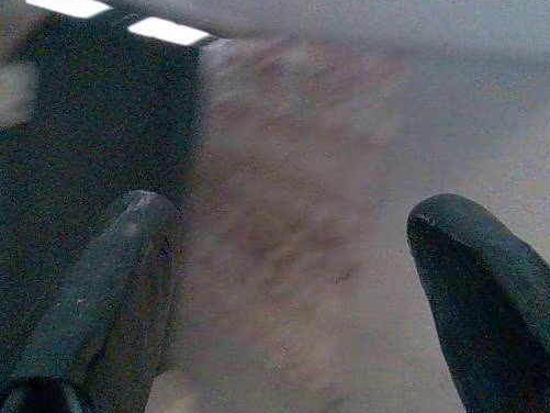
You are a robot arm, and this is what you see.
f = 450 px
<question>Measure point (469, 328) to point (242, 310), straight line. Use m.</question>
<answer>0.868</answer>
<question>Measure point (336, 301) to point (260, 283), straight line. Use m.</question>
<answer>0.161</answer>
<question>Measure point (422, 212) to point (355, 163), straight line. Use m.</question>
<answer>0.679</answer>
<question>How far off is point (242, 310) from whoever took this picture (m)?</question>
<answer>0.918</answer>
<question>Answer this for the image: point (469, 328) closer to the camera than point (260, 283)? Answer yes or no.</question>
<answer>Yes.</answer>
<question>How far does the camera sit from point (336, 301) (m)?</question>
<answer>0.804</answer>
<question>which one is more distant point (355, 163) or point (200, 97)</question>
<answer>point (200, 97)</answer>
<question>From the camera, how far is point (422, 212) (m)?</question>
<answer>0.099</answer>
